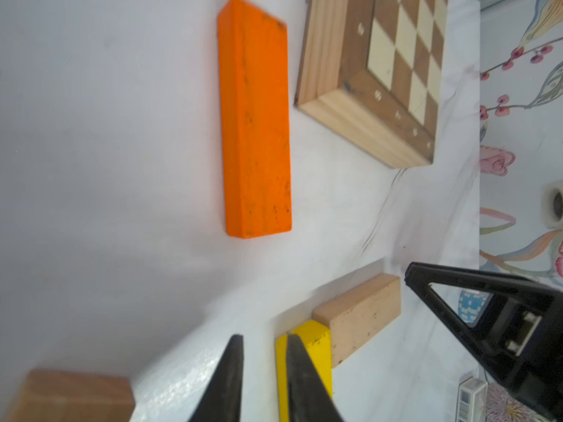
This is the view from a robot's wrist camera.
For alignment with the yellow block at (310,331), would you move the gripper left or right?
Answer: right
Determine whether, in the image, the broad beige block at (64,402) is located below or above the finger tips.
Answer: below
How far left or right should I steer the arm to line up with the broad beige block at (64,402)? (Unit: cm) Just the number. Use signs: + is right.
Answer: -5.4
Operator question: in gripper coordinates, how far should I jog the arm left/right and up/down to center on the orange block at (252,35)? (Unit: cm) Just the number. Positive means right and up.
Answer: (-0.5, 10.3)
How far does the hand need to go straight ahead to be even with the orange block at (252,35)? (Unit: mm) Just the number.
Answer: 54
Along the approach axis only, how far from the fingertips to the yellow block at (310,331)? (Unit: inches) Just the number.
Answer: 1.2
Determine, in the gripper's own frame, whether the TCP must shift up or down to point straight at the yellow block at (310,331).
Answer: down
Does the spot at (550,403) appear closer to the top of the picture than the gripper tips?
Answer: no
